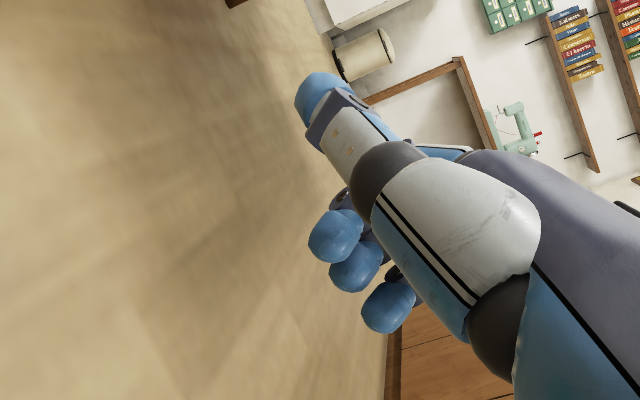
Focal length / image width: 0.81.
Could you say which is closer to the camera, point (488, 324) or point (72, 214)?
point (488, 324)

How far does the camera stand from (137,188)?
81.3 cm

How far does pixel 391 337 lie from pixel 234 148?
1.12 metres

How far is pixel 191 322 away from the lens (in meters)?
0.82

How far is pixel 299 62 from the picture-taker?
2.38 meters

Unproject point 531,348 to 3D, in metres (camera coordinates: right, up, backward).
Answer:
(0.028, -0.020, -0.068)

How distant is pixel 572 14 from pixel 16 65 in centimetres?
345.5

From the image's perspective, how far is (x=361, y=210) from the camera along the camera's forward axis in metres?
0.10

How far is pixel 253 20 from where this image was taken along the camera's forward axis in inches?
73.63

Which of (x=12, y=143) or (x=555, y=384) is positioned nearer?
(x=555, y=384)

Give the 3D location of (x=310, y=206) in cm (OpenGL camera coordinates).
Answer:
(-3.1, -2.1, -168.4)

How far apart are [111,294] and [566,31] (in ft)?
11.35

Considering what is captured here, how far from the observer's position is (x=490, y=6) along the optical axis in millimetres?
3381

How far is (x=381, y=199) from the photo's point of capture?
0.319 ft

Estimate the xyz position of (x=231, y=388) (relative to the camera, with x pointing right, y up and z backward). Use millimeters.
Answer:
(-146, -311, -856)

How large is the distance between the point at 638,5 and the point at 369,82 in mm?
1751

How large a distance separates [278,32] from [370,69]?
142.9 centimetres

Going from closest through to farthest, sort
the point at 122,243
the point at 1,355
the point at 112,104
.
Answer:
the point at 1,355 < the point at 122,243 < the point at 112,104

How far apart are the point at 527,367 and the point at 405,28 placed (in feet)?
12.57

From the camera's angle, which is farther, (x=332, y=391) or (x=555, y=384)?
(x=332, y=391)

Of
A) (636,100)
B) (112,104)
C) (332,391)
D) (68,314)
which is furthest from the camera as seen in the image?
(636,100)

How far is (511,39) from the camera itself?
356.0 cm

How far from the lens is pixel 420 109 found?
12.399 feet
